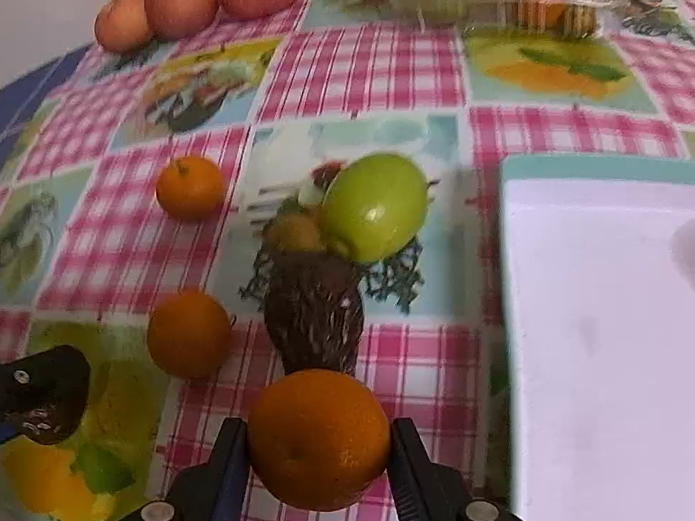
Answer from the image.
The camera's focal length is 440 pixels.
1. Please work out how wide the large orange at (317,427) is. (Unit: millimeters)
35 mm, roughly.
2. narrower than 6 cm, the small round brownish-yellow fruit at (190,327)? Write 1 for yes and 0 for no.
1
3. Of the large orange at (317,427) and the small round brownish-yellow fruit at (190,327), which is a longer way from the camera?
The small round brownish-yellow fruit is the more distant one.
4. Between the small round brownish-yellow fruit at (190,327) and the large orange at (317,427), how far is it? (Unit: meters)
Roughly 0.079 m.
